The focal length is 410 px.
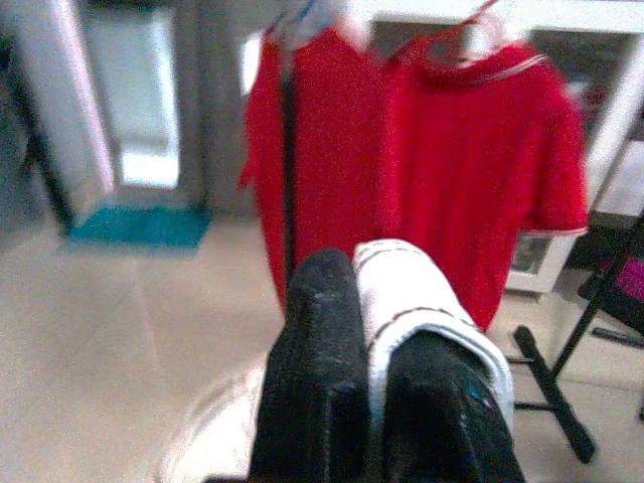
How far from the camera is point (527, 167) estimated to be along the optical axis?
1.869 ft

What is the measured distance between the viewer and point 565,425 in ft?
3.004

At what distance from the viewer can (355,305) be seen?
0.230 ft

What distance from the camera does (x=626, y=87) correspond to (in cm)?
91.2

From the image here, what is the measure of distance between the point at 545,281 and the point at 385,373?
1313mm

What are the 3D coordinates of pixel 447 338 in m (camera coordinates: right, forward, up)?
(0.019, 0.062, -0.015)

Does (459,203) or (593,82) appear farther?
(593,82)

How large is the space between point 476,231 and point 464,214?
0.034 metres

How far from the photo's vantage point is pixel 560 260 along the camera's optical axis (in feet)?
3.762

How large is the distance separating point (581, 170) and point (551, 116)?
8.3 centimetres

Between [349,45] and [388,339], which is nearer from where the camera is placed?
[388,339]

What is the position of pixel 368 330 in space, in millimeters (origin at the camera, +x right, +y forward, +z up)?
(7, 68, -15)

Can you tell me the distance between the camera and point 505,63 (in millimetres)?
556

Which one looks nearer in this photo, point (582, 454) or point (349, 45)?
point (349, 45)

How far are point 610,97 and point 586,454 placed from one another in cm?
79.0

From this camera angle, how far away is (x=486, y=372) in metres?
0.061

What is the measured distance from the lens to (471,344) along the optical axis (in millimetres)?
61

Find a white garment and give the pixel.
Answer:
(401, 297)
